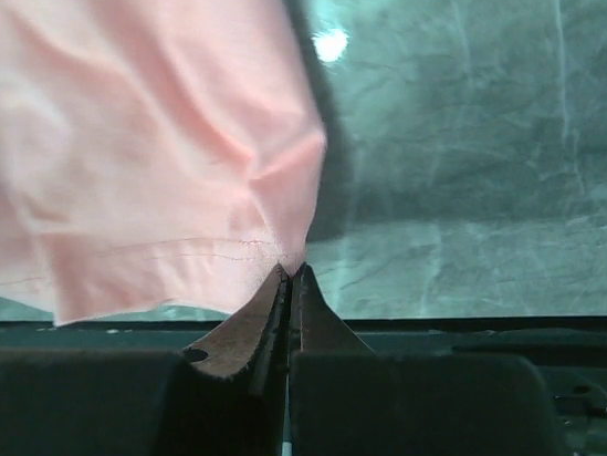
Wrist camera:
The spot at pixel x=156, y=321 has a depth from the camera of 24.8cm.
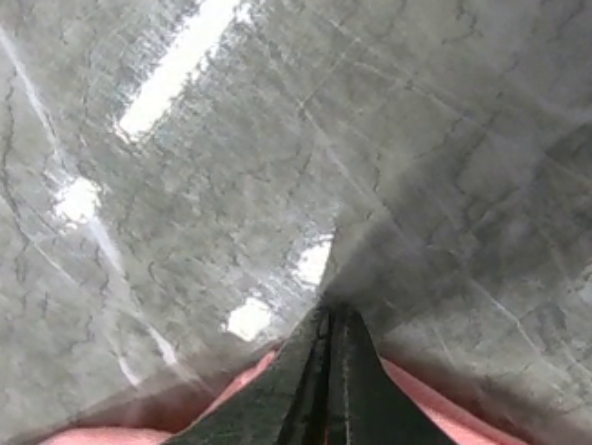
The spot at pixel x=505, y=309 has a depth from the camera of 13.5cm.
